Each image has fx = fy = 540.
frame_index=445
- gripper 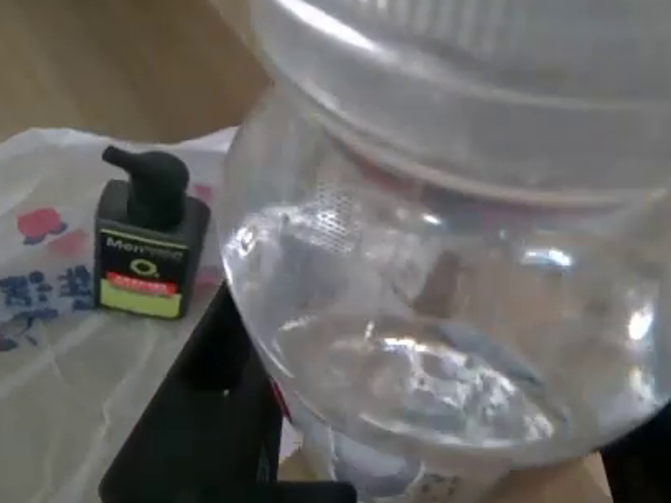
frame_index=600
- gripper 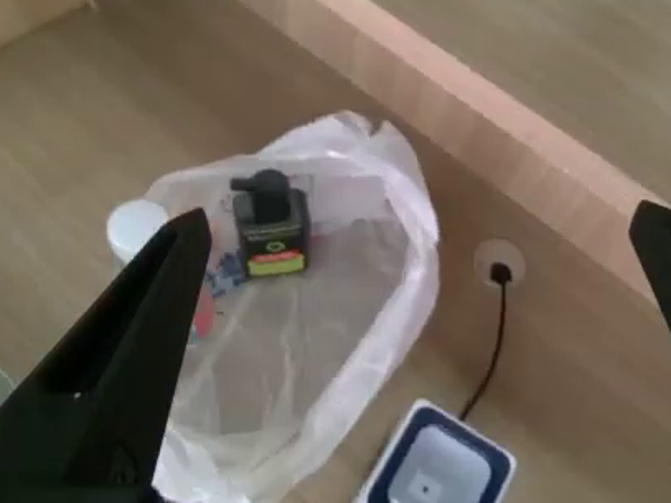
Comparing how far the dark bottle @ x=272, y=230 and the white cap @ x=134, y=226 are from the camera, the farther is the dark bottle.
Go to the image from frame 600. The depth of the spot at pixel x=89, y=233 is 21.3 inches.
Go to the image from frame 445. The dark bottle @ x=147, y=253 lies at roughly 12.9 inches from the camera.
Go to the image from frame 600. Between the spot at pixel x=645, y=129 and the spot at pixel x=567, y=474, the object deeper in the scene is the spot at pixel x=567, y=474.
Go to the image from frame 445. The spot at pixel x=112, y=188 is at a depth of 12.8 inches.
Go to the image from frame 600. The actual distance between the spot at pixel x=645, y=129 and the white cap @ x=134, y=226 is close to 12.6 inches.
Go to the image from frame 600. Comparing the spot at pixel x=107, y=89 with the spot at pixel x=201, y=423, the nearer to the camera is the spot at pixel x=201, y=423.
